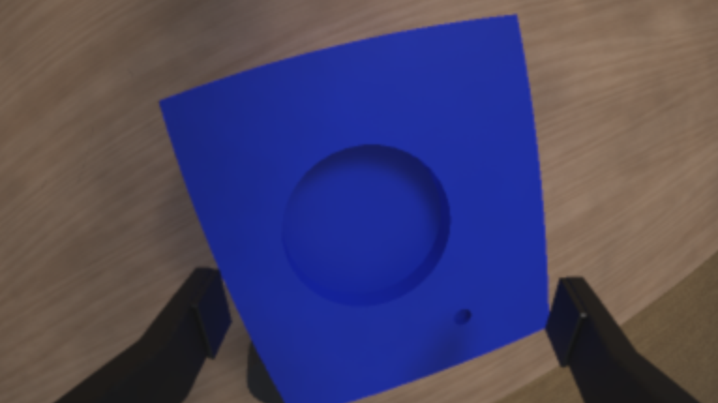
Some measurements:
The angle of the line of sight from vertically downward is 19°.
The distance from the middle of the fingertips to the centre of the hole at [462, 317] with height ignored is 0.043 meters.
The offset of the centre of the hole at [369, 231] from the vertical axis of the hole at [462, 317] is 0.049 meters.
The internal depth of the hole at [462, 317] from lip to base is 0.003 meters.
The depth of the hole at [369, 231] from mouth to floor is 0.009 meters.
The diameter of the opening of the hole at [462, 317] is 0.007 meters.
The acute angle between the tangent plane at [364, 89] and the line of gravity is 90°.
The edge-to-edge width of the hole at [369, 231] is 0.052 meters.
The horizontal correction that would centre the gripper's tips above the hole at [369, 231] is 0.009 meters.
